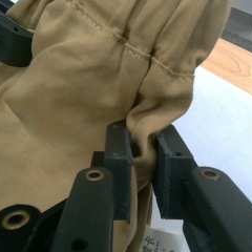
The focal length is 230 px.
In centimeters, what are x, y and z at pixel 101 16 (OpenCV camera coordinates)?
(-1.0, -4.4, 9.1)

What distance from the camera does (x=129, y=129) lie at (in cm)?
9.8

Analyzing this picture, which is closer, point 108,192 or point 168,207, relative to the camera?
point 108,192

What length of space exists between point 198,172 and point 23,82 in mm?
88

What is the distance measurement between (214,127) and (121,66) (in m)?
0.16

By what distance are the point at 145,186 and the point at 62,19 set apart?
78 millimetres

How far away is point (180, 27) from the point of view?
0.274ft

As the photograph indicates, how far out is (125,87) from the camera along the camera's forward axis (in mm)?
95

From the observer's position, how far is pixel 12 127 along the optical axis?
0.11 meters

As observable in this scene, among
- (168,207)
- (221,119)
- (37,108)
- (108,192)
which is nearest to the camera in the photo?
(108,192)

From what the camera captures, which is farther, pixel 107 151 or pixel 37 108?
pixel 37 108

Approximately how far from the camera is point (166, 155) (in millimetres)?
82

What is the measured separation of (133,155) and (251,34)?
168.5 centimetres

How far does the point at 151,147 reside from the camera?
0.09 metres

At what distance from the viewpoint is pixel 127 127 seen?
3.87 inches

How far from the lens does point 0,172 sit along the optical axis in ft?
0.38

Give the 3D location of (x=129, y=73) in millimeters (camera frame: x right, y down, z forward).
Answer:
(1, -21, 92)
